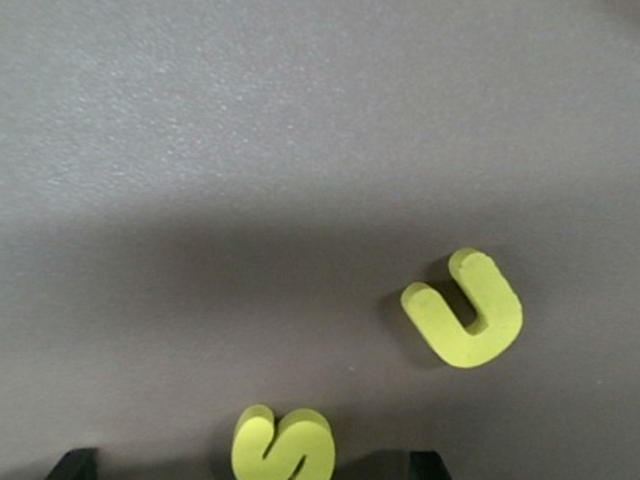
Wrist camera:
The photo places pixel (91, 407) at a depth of 14.5 cm.
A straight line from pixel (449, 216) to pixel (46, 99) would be 10.0 cm long.
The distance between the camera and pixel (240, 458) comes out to 14.3 cm.
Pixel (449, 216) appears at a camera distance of 15.0 cm.
